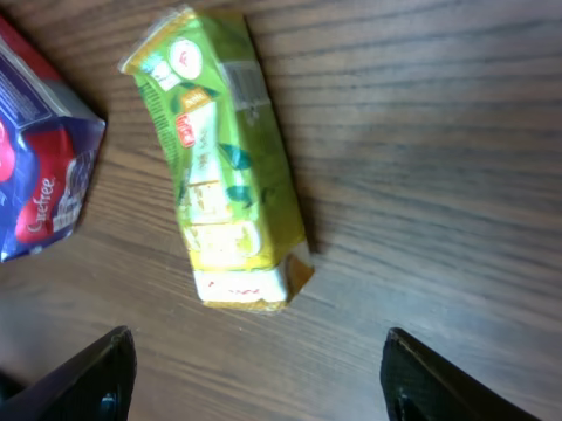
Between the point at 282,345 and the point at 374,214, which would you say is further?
the point at 282,345

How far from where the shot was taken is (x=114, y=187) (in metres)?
0.26

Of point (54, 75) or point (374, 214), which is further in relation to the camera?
point (54, 75)

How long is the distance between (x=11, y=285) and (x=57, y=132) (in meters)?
0.29

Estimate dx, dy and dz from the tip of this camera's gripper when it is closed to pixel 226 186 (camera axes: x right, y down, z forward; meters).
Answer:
(-0.016, -0.044, 0.063)

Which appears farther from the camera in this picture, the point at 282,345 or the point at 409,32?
the point at 282,345

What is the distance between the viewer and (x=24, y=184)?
8.14 inches

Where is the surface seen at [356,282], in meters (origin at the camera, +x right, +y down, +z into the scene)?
(0.039, 0.038, 0.202)

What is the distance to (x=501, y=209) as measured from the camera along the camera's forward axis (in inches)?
6.28

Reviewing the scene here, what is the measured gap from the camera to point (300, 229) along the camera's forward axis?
0.19 metres

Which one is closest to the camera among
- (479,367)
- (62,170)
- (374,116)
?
(374,116)

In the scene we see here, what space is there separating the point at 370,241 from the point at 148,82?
0.420ft

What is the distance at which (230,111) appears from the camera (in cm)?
14.9

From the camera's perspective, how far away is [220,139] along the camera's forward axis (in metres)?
0.15

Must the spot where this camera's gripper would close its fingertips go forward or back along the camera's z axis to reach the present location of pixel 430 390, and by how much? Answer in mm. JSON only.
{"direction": "back", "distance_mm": 23}

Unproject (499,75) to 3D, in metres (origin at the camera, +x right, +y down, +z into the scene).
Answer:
(0.079, -0.049, 0.142)

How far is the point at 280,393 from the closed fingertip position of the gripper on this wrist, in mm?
192

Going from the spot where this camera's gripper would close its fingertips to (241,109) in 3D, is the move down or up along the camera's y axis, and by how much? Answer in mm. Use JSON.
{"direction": "up", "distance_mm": 75}

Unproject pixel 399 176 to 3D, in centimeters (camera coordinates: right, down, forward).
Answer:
(5.2, -1.5, 17.1)

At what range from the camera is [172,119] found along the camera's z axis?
164 millimetres

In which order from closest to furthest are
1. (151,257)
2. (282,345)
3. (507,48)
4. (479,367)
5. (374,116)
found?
(507,48) → (374,116) → (479,367) → (282,345) → (151,257)

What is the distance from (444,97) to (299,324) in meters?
0.15

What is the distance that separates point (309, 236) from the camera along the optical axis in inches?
8.01

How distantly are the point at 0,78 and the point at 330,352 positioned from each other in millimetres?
237

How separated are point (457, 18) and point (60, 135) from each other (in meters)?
0.20

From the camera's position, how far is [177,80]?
155 millimetres

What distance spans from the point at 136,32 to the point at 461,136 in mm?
171
